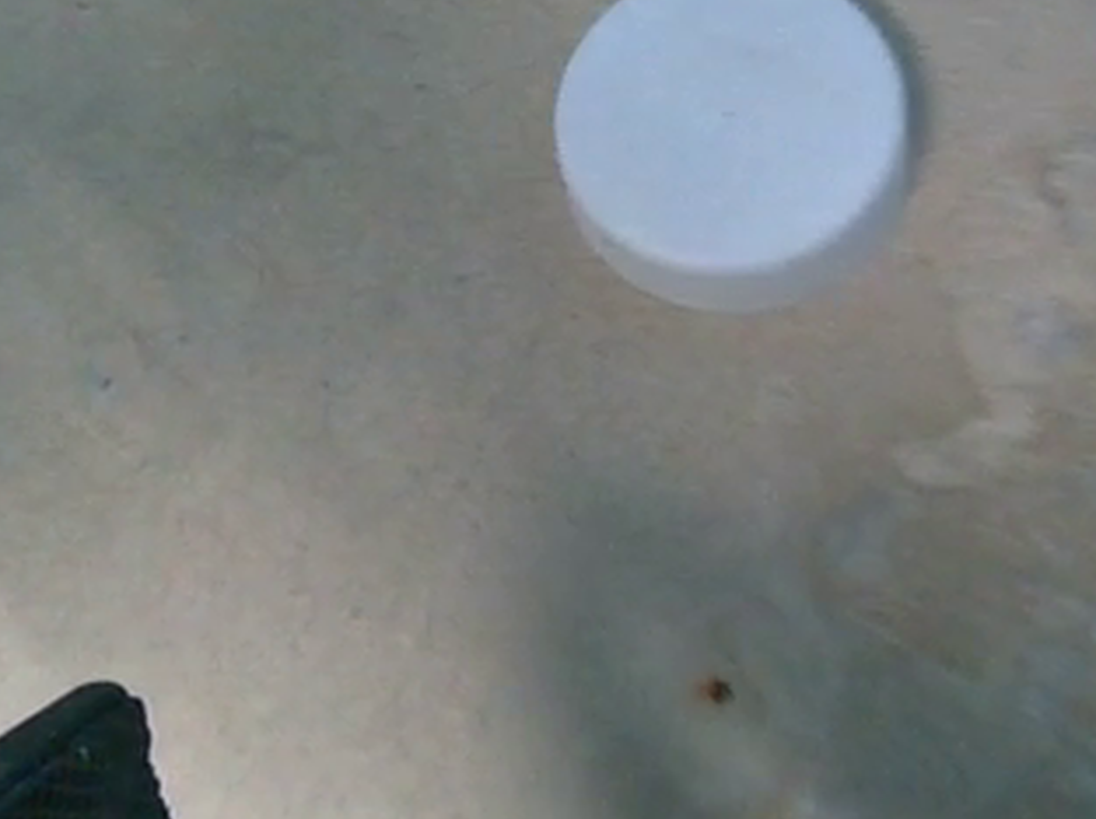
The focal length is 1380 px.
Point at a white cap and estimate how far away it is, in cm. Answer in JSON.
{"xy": [730, 103], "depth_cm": 15.4}
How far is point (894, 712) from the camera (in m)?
0.138
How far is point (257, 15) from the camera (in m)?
0.177
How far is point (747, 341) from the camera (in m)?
0.154
